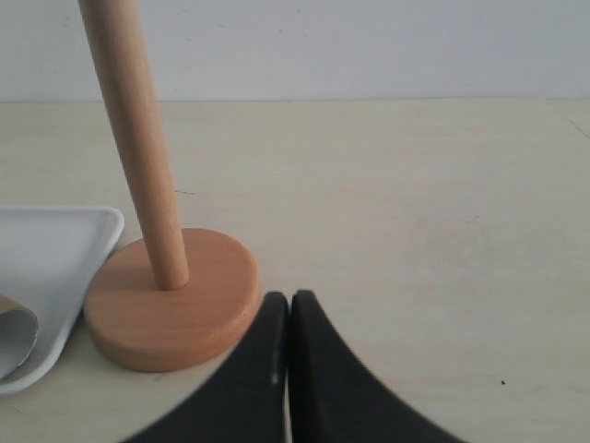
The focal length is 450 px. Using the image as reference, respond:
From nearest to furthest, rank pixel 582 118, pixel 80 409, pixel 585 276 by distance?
1. pixel 80 409
2. pixel 585 276
3. pixel 582 118

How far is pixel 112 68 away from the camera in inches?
8.50

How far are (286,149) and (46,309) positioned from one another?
0.303m

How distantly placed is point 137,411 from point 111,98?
18.3 cm

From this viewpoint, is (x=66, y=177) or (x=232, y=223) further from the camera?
(x=66, y=177)

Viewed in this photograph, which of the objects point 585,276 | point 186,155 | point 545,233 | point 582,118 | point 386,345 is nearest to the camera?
point 386,345

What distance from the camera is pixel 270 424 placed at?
62mm

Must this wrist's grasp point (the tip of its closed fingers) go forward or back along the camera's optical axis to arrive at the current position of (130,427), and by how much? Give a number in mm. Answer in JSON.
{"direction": "forward", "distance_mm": 147}

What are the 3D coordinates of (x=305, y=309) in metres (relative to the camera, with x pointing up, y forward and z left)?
(-0.024, 0.104, -0.003)

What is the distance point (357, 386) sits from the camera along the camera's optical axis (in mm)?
74

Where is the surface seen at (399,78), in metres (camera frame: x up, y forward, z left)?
(0.174, 0.642, -0.149)

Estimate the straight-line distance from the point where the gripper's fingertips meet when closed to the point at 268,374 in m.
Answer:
0.043

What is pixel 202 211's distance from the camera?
0.440 meters

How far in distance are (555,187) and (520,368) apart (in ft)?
0.793

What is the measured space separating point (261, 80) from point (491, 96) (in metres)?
0.330

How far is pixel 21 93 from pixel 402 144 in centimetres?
54.2

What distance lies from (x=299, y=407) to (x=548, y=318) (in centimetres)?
30.2

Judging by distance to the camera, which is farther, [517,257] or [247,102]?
[247,102]

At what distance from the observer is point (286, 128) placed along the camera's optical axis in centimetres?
58.6

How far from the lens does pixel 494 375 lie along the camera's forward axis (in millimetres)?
290

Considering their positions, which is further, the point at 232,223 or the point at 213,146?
the point at 213,146

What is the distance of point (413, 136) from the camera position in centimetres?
56.4

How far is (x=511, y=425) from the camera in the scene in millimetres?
263

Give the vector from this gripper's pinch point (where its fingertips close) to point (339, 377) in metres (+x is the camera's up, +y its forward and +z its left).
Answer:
(0.002, -0.043, -0.008)

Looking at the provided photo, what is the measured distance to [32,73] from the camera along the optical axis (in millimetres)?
643

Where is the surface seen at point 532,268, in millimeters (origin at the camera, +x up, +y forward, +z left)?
(-53, 369, -192)

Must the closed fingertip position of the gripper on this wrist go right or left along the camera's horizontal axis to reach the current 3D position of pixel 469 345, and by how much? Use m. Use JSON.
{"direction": "right", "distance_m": 0.119}
